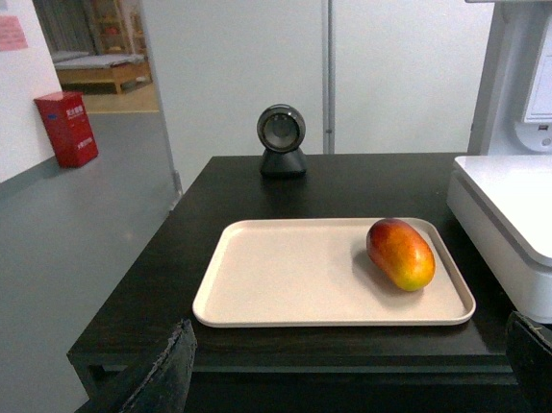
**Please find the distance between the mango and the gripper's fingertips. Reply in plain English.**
350 mm away.

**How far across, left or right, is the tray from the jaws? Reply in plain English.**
Roughly 53 mm to the left for the tray.

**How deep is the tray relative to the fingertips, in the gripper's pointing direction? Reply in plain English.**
324 mm or so.

